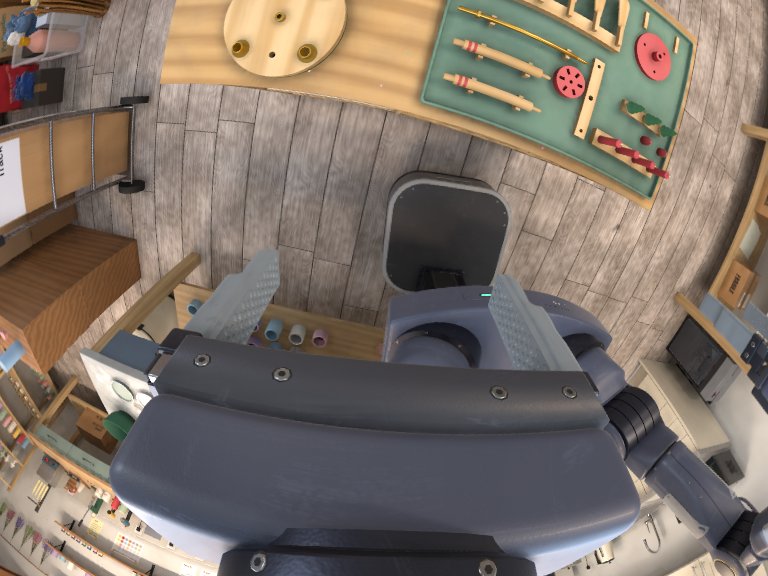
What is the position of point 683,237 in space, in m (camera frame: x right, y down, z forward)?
(1.831, -0.309, 1.387)

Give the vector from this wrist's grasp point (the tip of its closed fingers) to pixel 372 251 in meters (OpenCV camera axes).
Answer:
(-0.055, -0.165, 1.354)

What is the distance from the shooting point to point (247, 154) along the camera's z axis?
1288 mm

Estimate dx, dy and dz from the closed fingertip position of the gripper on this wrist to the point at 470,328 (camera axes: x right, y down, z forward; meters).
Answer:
(0.144, 0.073, 0.369)

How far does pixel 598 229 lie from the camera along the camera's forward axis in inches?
55.57

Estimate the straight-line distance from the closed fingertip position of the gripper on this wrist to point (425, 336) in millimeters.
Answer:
368

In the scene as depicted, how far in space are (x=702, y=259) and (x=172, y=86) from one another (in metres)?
3.238

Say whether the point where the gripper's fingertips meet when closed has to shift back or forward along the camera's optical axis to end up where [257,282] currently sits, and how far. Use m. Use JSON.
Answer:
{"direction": "back", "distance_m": 0.033}

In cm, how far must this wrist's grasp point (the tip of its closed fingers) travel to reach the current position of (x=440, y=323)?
37.7

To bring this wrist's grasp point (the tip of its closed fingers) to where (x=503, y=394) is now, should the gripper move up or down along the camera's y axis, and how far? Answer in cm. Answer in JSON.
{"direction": "down", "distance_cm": 3.0}

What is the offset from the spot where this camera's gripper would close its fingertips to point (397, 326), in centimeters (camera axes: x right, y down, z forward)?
(2.1, 6.8, 37.0)

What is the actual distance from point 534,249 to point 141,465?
5.439 feet

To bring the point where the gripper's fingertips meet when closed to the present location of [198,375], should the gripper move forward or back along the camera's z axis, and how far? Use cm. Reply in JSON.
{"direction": "back", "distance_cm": 9.9}

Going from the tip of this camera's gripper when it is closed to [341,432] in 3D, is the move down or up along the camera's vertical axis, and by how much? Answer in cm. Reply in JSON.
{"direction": "down", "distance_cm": 3.2}

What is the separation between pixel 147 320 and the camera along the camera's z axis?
1440 mm

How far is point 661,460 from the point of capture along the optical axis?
321 millimetres

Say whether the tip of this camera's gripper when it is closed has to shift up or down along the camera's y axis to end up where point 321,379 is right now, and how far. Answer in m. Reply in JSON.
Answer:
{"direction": "down", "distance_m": 0.025}

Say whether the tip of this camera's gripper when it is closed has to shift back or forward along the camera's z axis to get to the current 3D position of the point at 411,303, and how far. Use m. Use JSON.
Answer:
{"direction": "forward", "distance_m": 0.395}

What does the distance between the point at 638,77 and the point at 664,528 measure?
3.063 m

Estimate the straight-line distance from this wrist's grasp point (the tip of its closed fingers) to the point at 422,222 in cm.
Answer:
105.4
